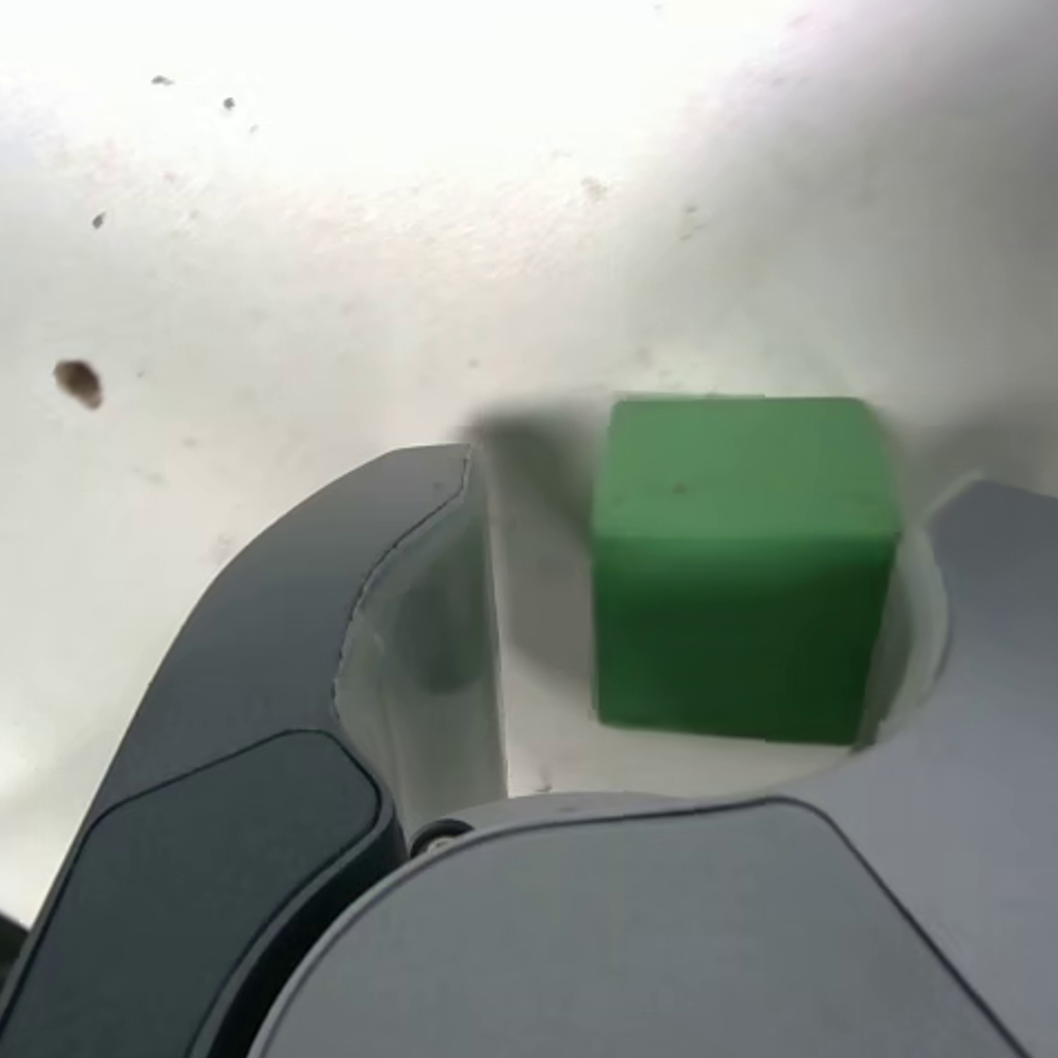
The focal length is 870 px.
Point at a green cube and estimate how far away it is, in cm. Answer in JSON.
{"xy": [744, 511], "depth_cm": 11.3}
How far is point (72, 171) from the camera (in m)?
0.145
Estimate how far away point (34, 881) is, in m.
0.287
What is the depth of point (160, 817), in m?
0.070
